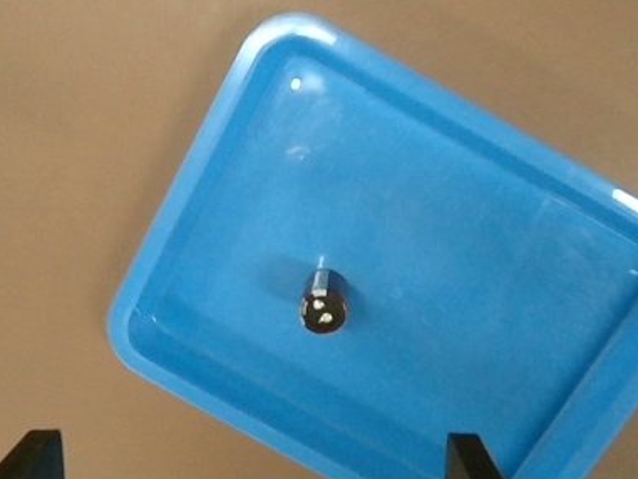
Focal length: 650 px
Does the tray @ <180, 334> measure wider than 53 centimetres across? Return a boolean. False
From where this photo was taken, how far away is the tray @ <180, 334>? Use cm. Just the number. 46.7
